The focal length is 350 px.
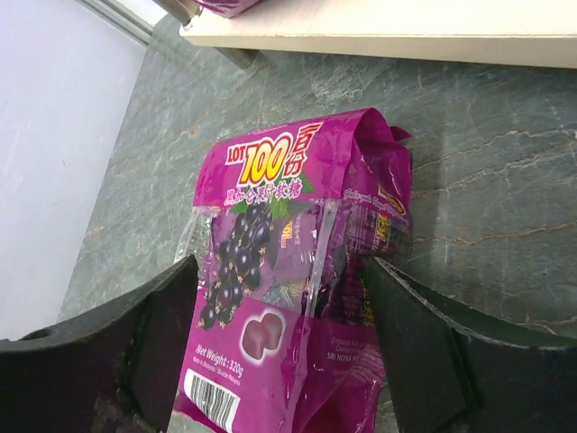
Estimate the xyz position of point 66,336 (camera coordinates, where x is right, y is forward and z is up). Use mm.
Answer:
(-46, 73, -25)

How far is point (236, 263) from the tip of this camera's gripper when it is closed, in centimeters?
5.2

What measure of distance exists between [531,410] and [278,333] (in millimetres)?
108

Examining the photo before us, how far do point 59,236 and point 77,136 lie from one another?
17.1 centimetres

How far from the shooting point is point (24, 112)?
1.776 ft

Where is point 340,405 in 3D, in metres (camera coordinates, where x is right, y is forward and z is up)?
(0.022, 0.141, -0.076)

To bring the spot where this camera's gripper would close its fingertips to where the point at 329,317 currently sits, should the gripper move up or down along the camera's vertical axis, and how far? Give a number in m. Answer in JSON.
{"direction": "down", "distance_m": 0.019}

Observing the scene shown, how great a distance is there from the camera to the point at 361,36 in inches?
6.20

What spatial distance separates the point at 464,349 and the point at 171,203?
13.49 inches

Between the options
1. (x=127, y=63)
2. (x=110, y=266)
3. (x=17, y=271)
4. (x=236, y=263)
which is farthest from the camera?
(x=127, y=63)

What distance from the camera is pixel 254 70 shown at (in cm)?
33.7

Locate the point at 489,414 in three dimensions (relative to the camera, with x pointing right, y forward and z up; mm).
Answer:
(37, 64, -36)

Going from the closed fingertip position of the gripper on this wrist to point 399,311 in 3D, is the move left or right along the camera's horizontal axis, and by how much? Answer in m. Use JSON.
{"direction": "right", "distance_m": 0.037}

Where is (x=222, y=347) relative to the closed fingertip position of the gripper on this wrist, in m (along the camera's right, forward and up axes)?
(-0.032, 0.035, -0.047)

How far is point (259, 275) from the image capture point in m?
0.176

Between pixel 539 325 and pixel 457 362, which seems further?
pixel 539 325

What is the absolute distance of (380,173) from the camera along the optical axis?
0.169m

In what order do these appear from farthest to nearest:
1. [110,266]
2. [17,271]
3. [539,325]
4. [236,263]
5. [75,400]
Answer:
1. [17,271]
2. [110,266]
3. [236,263]
4. [539,325]
5. [75,400]

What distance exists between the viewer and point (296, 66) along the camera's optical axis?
0.964 feet

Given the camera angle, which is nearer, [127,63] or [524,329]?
[524,329]

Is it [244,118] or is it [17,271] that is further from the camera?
[17,271]

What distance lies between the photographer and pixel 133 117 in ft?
1.771

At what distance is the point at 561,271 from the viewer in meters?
0.135

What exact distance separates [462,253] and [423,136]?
69mm

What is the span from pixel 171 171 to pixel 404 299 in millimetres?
341

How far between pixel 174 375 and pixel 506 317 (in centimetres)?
13.0

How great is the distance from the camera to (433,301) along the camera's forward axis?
96 millimetres
